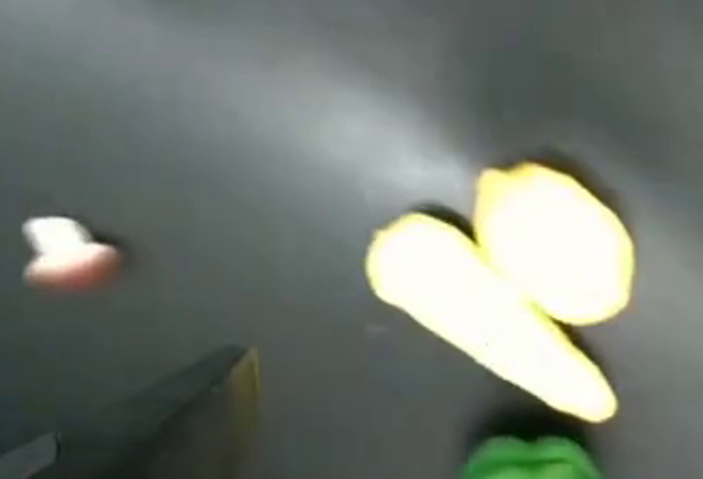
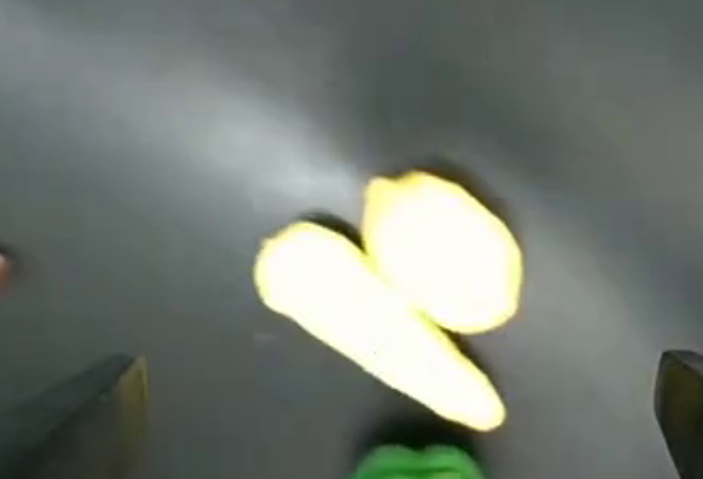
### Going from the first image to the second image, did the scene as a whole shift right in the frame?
no

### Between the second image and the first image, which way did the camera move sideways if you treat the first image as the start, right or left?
right

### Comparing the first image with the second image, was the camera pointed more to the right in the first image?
no

